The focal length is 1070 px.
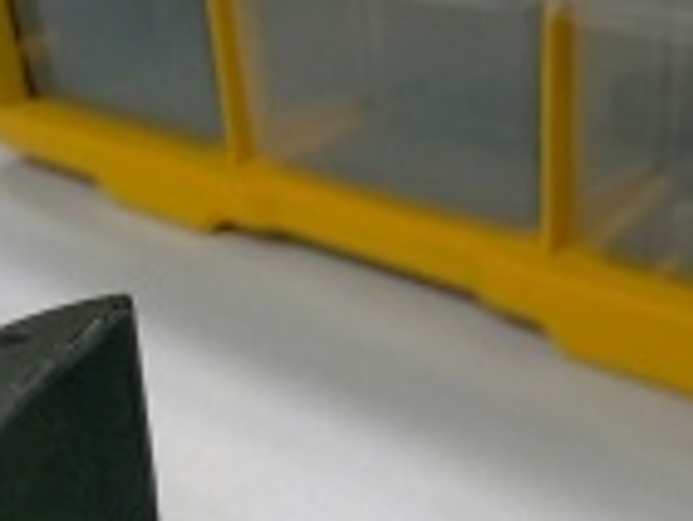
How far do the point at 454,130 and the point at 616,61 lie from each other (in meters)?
0.058

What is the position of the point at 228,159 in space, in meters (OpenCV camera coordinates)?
(-0.036, -0.033, 0.360)

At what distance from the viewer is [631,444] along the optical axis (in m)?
0.245

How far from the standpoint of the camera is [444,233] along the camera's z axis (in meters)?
0.301

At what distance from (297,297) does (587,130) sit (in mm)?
106

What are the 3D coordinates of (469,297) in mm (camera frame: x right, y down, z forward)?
(37, 11, 315)

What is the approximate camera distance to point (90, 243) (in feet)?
1.218

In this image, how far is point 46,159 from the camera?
0.415 metres

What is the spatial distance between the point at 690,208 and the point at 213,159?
168mm

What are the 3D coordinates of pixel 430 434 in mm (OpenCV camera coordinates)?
(21, 42, 257)

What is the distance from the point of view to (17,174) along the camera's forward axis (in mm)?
435

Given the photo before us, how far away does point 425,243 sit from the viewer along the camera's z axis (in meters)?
0.307

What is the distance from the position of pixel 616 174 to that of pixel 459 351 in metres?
0.065

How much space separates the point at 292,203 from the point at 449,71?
0.243 feet

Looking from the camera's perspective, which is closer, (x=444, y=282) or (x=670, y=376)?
(x=670, y=376)

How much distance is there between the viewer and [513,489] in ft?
0.775

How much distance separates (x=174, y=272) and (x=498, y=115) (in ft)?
0.398

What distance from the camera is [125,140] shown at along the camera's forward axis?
38.4 centimetres

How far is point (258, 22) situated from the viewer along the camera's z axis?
332 millimetres
